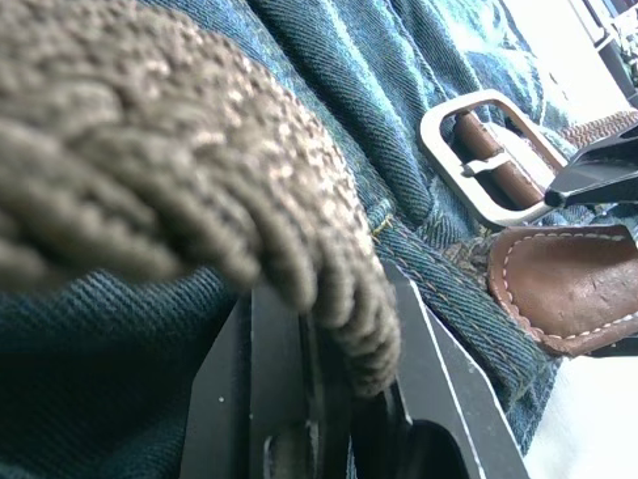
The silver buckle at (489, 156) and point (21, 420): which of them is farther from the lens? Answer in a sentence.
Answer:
The silver buckle at (489, 156) is deeper.
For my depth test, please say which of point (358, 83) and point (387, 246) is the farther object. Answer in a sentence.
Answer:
I'd go with point (358, 83).
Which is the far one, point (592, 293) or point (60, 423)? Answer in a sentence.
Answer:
It's point (592, 293).
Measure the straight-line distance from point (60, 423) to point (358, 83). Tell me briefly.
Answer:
Looks like 11 centimeters.
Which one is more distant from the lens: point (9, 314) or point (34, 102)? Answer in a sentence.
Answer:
Point (9, 314), it's more distant.
